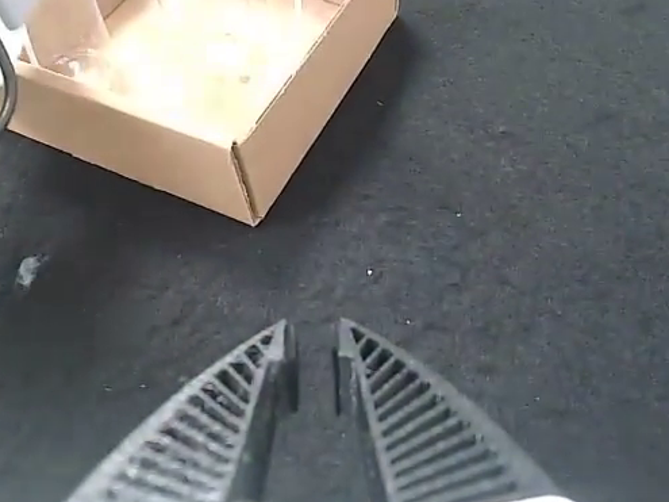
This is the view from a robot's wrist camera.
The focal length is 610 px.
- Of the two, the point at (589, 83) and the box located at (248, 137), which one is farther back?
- The point at (589, 83).
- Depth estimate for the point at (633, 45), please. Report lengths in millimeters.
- 326 millimeters.
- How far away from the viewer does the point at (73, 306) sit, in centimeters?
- 27.0 centimeters.
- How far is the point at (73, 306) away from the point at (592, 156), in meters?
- 0.246 meters.
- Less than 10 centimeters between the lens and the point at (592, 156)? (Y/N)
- N.
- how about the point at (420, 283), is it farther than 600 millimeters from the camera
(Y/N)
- N.
